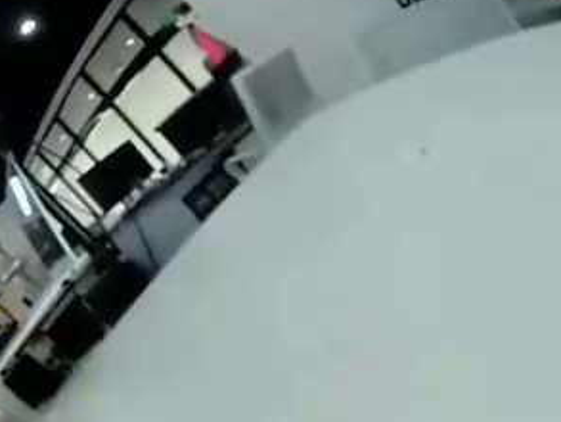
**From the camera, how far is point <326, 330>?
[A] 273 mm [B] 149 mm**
A

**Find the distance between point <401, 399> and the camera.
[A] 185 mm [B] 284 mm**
A

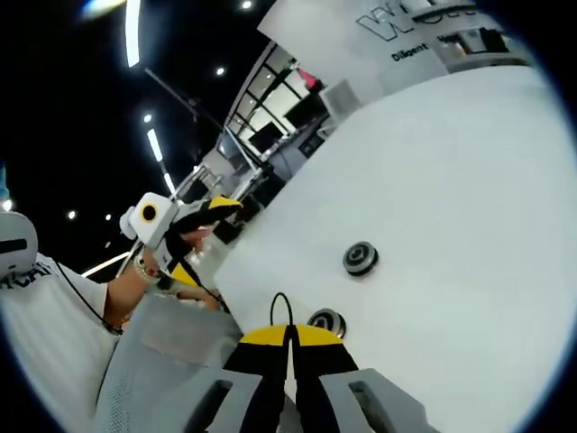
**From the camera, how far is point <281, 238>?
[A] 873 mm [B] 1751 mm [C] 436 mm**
C

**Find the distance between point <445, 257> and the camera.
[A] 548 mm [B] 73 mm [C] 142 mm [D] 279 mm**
C

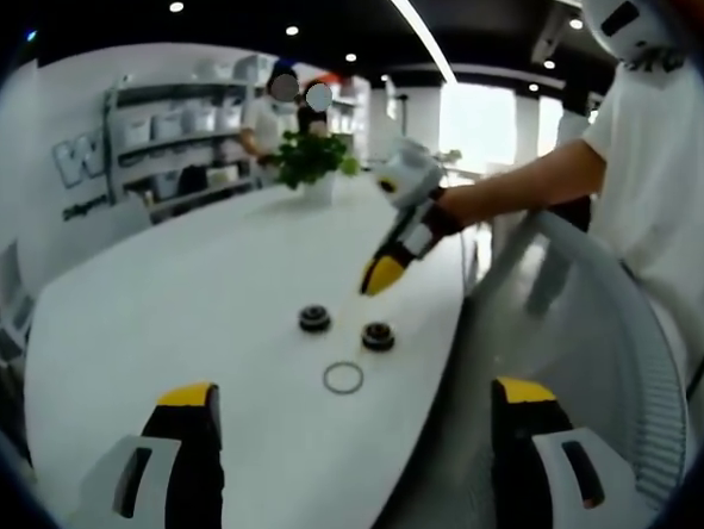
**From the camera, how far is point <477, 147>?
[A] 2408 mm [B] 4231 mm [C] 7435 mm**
B

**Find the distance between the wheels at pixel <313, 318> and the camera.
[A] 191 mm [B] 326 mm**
B

